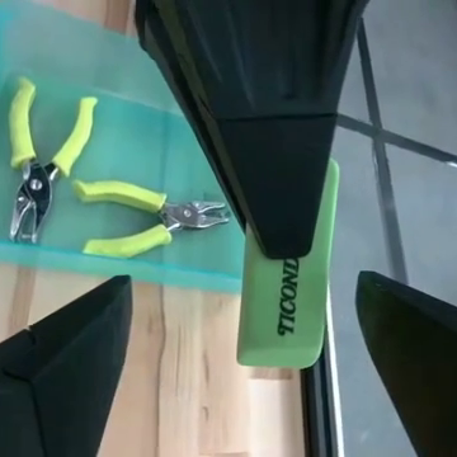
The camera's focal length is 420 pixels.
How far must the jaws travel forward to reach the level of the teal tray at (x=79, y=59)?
27.2 cm

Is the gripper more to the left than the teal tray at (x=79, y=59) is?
no

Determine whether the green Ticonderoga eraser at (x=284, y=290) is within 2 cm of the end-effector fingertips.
yes

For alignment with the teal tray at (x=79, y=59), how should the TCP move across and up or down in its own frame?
left: 12.1 cm, then up: 6.5 cm

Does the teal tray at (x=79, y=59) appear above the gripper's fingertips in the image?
yes

